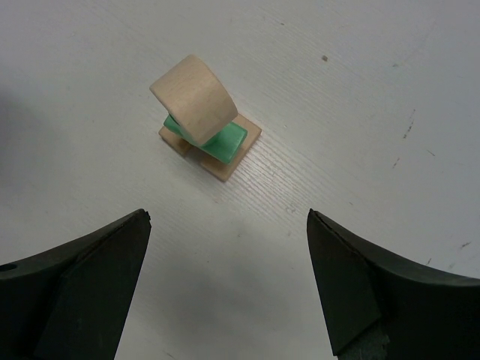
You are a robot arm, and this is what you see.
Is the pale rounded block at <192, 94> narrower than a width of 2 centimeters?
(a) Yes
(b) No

(b) No

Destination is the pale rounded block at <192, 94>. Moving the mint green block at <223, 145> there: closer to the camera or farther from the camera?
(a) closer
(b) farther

(a) closer

